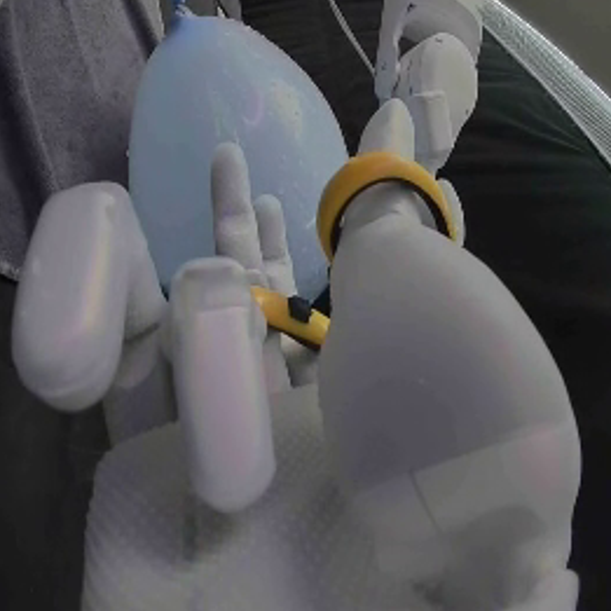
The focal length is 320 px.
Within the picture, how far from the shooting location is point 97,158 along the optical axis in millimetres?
184

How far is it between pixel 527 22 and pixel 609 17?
0.653 meters

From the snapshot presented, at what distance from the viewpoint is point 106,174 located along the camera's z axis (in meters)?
0.195

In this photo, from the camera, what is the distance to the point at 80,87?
0.159 m

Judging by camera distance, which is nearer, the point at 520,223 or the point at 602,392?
the point at 602,392

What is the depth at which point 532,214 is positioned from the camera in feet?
3.156

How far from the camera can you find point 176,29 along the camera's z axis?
15.5 cm

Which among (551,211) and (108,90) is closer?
(108,90)

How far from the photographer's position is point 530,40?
132.1cm

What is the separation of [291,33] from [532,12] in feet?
5.177

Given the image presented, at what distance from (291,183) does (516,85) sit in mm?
1945

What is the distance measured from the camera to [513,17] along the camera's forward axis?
1392 millimetres

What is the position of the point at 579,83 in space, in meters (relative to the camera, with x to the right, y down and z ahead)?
(1.438, -0.897, 1.063)

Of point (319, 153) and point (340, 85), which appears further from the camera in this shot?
point (340, 85)

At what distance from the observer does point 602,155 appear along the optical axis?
3.422ft

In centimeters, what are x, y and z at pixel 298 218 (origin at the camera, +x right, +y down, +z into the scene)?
(-0.4, -4.0, 18.1)

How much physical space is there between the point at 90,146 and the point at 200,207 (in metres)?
0.094

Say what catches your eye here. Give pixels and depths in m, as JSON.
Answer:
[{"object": "balloon", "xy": [221, 132], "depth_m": 0.160}]
